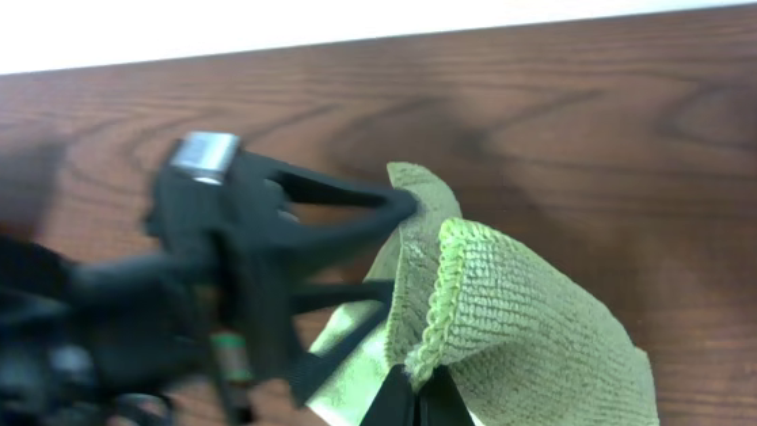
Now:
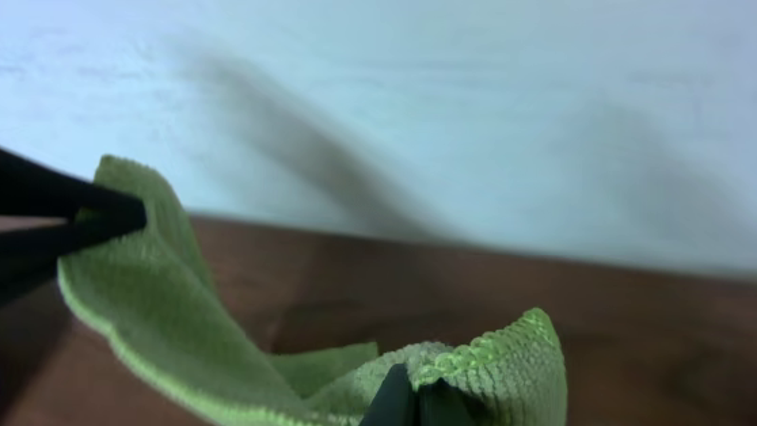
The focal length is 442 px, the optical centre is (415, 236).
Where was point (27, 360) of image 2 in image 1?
[26, 224]
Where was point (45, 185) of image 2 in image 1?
moved
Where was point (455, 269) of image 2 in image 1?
[428, 54]
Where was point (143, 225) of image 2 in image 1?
moved
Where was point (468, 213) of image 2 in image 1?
out of view
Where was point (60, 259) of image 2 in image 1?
moved
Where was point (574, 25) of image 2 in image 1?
out of view
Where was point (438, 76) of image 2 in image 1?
out of view
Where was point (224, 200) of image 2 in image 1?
[171, 33]
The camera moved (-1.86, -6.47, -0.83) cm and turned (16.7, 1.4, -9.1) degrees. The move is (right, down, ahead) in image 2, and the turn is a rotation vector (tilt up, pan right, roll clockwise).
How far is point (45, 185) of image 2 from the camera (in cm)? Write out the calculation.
In image 1: it moved, so can't triangulate
Depth ≈ 17.5 cm
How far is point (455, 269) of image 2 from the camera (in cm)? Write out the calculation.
In image 1: (428, 54)
Lens distortion: small
Corrected for the turn = (428, 54) rotated by (-16.7, -1.4, 9.1) degrees = (433, 195)
Disparity in y = 195 − 269 = -74 px
Pixels from centre = 195 − 236 = -41 px
Depth = (focal length × move down − pixels from centre × move ahead) ÷ disparity = (442 × (-6.47) − (-41) × (-0.83)) ÷ (-74) = (-2859.74 − 34.03) ÷ (-74) = -2893.77 ÷ (-74) = 39.1 cm
